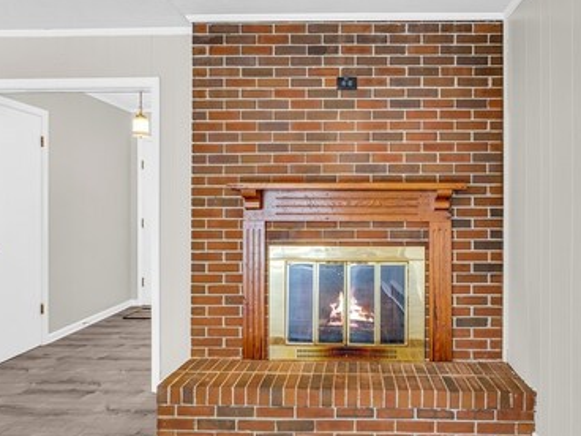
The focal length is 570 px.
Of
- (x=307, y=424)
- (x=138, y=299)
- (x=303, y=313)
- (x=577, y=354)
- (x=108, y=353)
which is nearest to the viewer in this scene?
(x=577, y=354)

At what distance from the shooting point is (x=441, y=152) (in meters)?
3.19

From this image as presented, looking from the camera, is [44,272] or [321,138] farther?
[44,272]

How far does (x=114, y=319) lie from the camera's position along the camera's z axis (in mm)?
5949

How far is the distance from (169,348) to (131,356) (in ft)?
3.70

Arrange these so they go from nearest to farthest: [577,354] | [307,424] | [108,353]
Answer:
[577,354]
[307,424]
[108,353]

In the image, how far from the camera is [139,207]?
6853mm

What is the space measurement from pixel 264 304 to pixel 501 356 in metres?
1.40

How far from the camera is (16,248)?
4625 millimetres

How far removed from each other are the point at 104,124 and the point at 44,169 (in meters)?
1.24

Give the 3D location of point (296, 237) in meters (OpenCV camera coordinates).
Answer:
(0.04, 0.11, 3.32)

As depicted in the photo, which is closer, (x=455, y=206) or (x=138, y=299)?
(x=455, y=206)

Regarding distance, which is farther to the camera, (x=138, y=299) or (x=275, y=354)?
(x=138, y=299)

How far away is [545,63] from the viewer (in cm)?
245

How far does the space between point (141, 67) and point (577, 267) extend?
9.06 ft

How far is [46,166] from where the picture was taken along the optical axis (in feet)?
16.3

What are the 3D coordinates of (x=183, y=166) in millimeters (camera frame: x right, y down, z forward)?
(-637, -313, 3498)

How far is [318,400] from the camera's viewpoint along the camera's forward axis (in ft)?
9.16

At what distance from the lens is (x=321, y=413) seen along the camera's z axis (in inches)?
110

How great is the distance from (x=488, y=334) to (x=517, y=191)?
2.79ft

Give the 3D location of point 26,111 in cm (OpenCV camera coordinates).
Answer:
(-207, -84, 465)

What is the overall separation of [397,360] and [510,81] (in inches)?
67.5

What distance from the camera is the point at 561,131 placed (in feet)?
7.39
